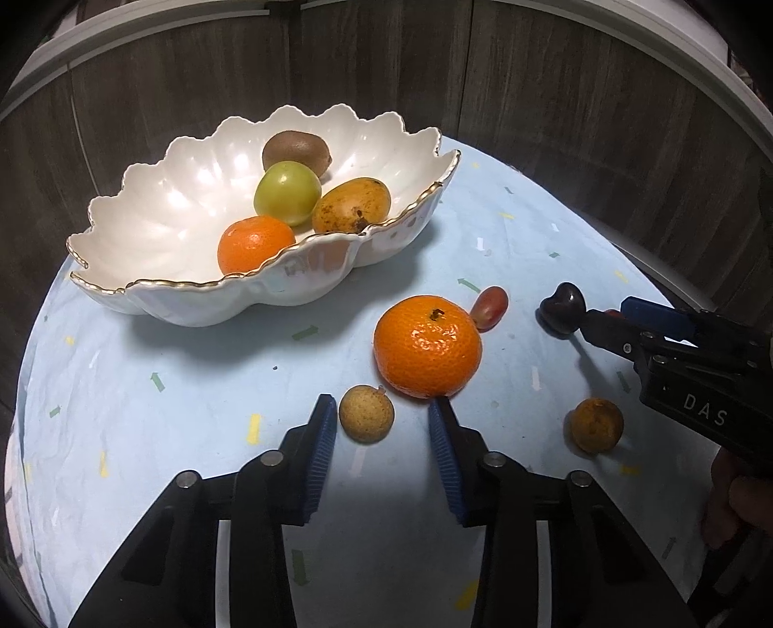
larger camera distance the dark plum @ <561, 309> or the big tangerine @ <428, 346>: The dark plum.
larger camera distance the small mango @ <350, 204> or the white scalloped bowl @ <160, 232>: The white scalloped bowl.
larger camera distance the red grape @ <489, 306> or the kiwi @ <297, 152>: The kiwi.
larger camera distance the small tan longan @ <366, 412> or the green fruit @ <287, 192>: The green fruit.
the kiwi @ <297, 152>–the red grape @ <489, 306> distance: 0.20 metres.
